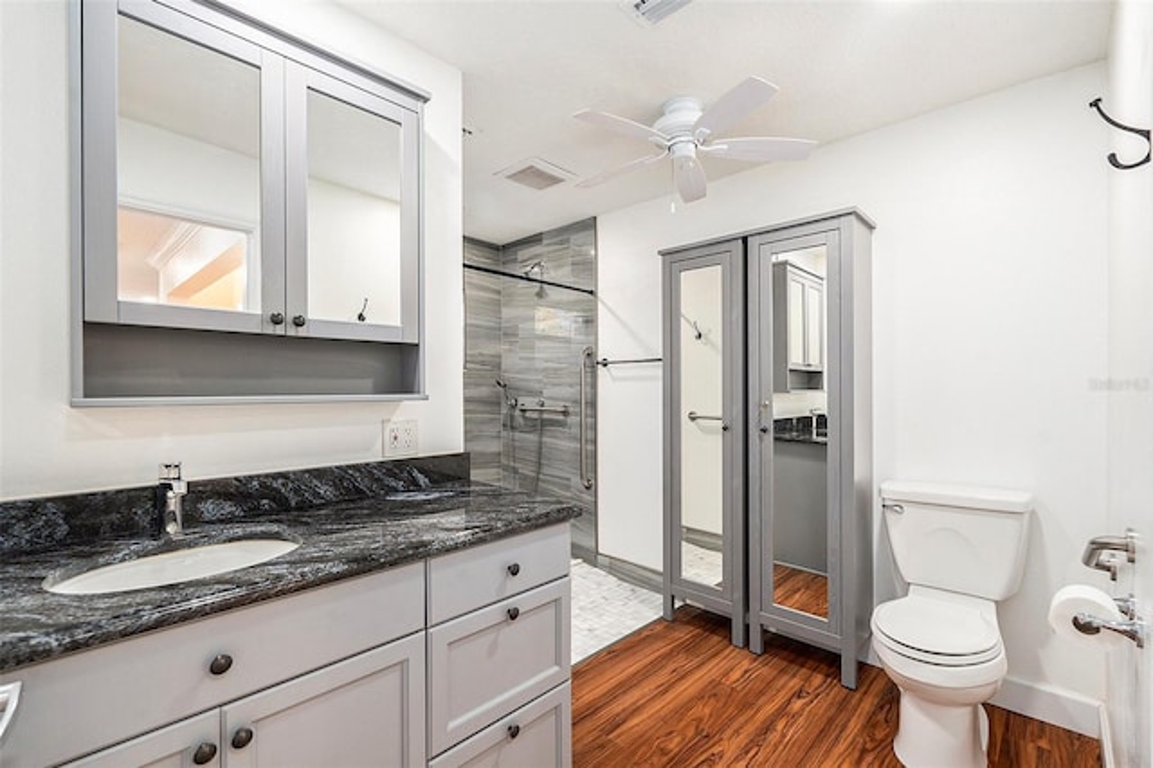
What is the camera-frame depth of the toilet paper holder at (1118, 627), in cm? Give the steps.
Edge pixels: (1071, 619), (1144, 636)
Real size across the line of sight ~ 13.5 cm
Apparent size = sqrt((1144 - 1071)**2 + (636 - 619)**2) = 75 px
Focal length ~ 530 px
Depth = focal length * real size / apparent size = 530 * 13.5 / 75 = 95.4 cm
